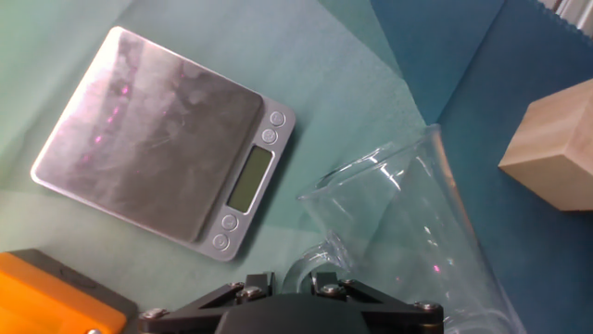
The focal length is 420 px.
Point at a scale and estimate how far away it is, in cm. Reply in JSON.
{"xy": [161, 152], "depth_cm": 24.8}
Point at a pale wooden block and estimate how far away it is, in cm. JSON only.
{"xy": [547, 161], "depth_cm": 26.3}
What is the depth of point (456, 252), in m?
0.274
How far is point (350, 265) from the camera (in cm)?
26.3
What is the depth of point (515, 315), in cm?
29.0
